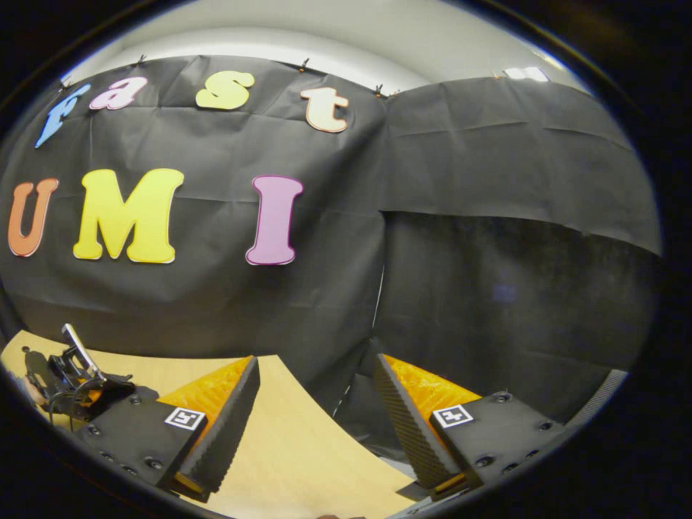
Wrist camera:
how far away is the point at (311, 329) from the camera in this shot
[cm] Return JSON.
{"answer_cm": 110.8}

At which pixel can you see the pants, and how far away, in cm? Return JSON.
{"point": null, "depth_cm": null}

What distance is the point at (300, 124) from the camera at (cm)? Return JSON.
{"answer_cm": 91.8}

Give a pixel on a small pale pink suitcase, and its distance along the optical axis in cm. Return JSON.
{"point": null, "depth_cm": null}

the depth at the cloth wall seen at (502, 288) (cm)? Return JSON.
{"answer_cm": 83.8}

